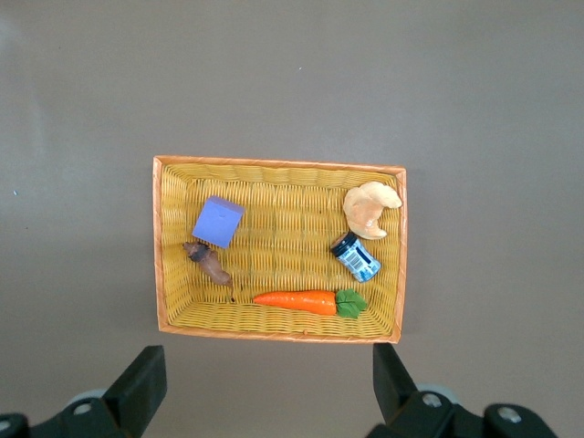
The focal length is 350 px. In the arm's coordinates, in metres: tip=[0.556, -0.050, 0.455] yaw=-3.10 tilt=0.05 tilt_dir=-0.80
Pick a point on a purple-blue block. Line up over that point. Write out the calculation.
Purple-blue block: pixel (220, 218)
Spot straight below the gripper: (293, 234)
Offset right in the image: about -0.111 m
Offset up in the image: about 0.034 m
Image right, in the arm's axes = (cos(yaw), sin(yaw)) = (cos(-3.10), sin(-3.10)) = (-0.999, -0.042)
Image up, in the arm's axes = (-sin(yaw), cos(yaw)) = (0.042, -0.999)
Move = offset right * image right + offset up * image up = -0.111 * (-0.999, -0.042) + 0.034 * (0.042, -0.999) = (0.112, -0.029) m
Goal = tip + move = (0.556, -0.050) + (0.112, -0.029) = (0.668, -0.079) m
Length of the move = sqrt(0.112^2 + (-0.029)^2) = 0.116 m
Lined up before moving (within 0.02 m)? 0.116 >= 0.02, so no
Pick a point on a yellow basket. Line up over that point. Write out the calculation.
Yellow basket: pixel (293, 219)
Spot straight below the gripper: (293, 234)
Offset right in the image: about -0.001 m
Offset up in the image: about 0.026 m
Image right, in the arm's axes = (cos(yaw), sin(yaw)) = (cos(-3.10), sin(-3.10)) = (-0.999, -0.042)
Image up, in the arm's axes = (-sin(yaw), cos(yaw)) = (0.042, -0.999)
Move = offset right * image right + offset up * image up = -0.001 * (-0.999, -0.042) + 0.026 * (0.042, -0.999) = (0.002, -0.026) m
Goal = tip + move = (0.556, -0.050) + (0.002, -0.026) = (0.558, -0.076) m
Length of the move = sqrt(0.002^2 + (-0.026)^2) = 0.026 m
Lined up before moving (within 0.02 m)? 0.026 >= 0.02, so no
